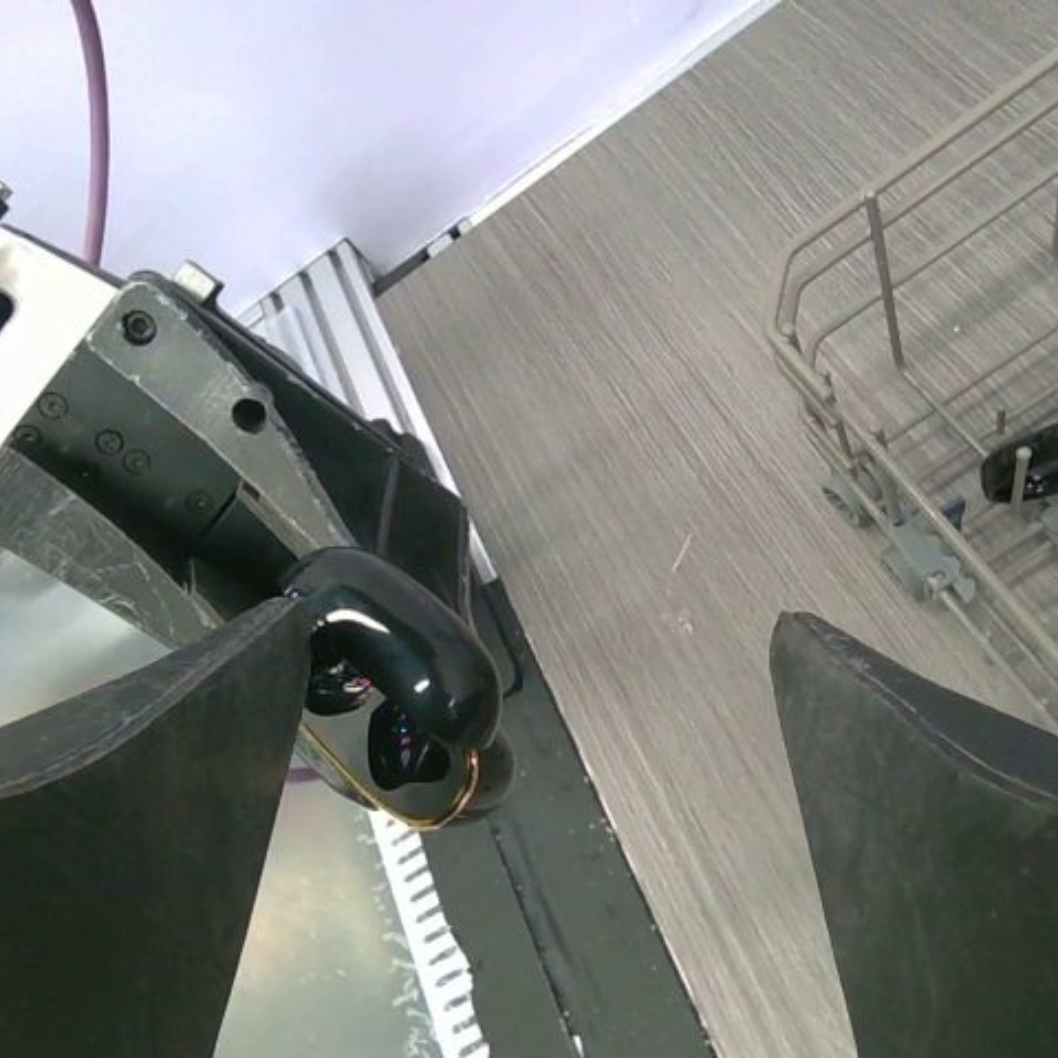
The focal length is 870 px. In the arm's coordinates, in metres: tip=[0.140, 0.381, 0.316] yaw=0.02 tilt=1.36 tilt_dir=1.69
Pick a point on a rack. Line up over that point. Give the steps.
Rack: at (948, 314)
Spot straight below the gripper: (812, 833)
Offset right in the image ≈ 0.104 m
Offset up in the image ≈ 0.257 m
Image right, in the arm's axes = (cos(yaw), sin(yaw)) = (cos(0.02), sin(0.02)) = (1.000, 0.020)
Image up, in the arm's axes = (-sin(yaw), cos(yaw)) = (-0.020, 1.000)
Move = offset right × image right + offset up × image up = 0.104 × (1.000, 0.020) + 0.257 × (-0.020, 1.000) = (0.099, 0.259) m
New position = tip + move = (0.140, 0.381) + (0.099, 0.259) = (0.239, 0.640) m
Length of the move = √(0.099² + 0.259²) = 0.277 m
Lined up already (within 0.02 m)? 0.277 ≥ 0.02, so no
